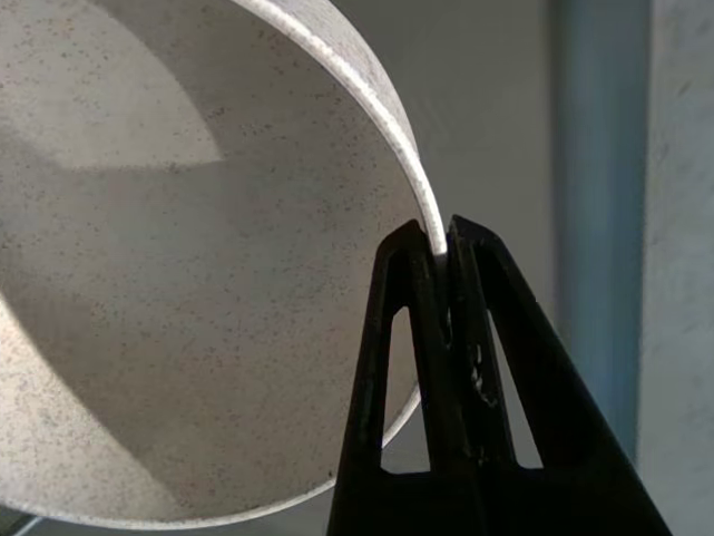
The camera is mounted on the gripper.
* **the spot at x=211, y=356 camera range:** 187 mm
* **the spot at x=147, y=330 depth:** 188 mm
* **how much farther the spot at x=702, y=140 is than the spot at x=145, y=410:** 45 mm
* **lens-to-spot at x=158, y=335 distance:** 188 mm
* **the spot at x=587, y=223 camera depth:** 290 mm
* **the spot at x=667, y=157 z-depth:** 235 mm
